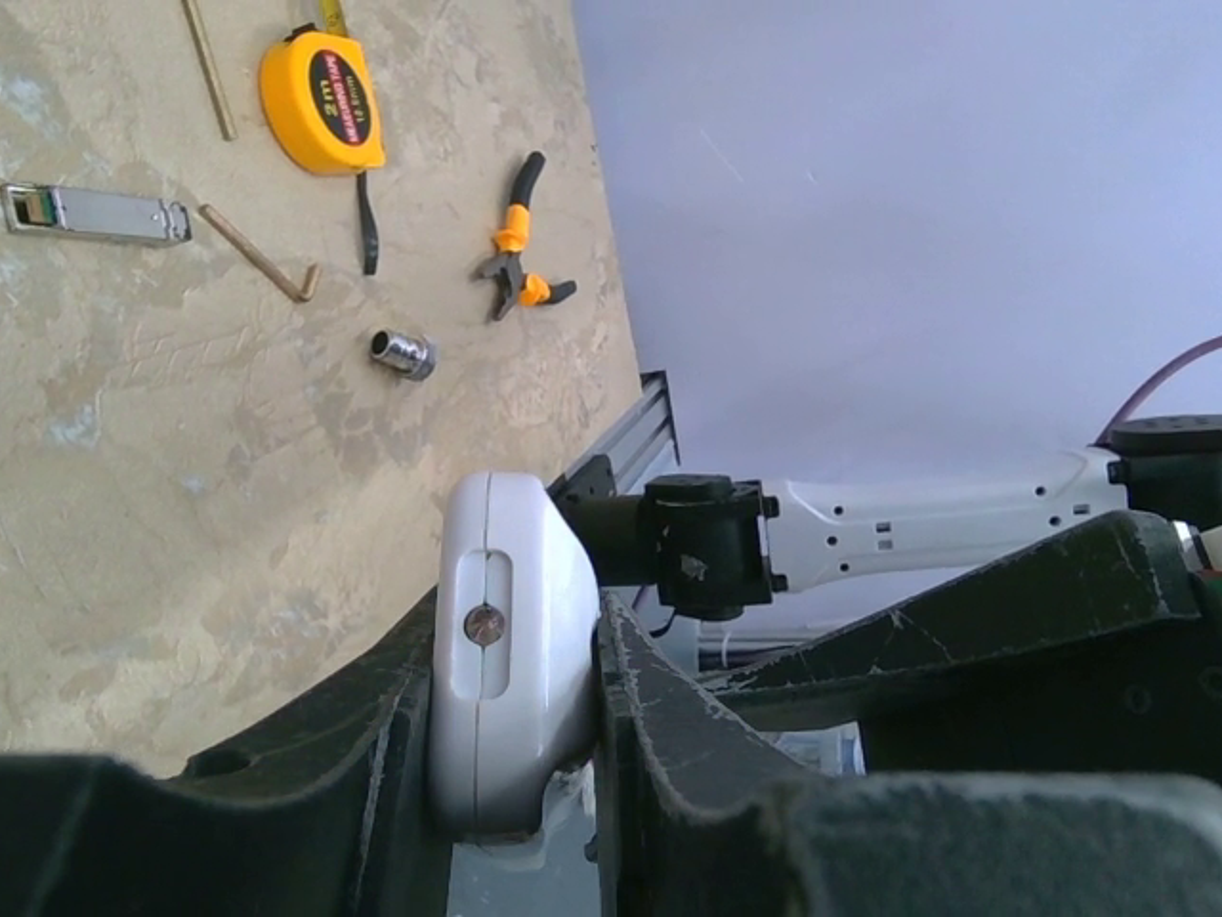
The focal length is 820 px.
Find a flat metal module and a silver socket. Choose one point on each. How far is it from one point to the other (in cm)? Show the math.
Flat metal module: pixel (94, 213), depth ≈ 25.5 cm
Silver socket: pixel (401, 354), depth ≈ 39.4 cm
Gap across the image ≈ 7.2 cm
Depth gap = 39.4 - 25.5 = 13.9 cm
Straight-line distance = √(gap across the image² + depth gap²) = √(7.2² + 13.9²) = 15.7 cm
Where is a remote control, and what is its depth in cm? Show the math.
Pixel: (514, 631)
Edge pixels: (507, 838), (528, 474)
Size in pixels = √((528 - 507)² + (838 - 474)²) = 365 px
Physical size ≈ 4.6 cm
Distance = focal length × physical size / size in pixels = 820 × 4.6 / 365 = 10.3 cm
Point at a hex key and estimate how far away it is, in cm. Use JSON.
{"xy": [258, 256], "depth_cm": 32.6}
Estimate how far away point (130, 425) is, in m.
0.270
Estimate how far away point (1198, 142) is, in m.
0.616
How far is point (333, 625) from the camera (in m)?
0.354
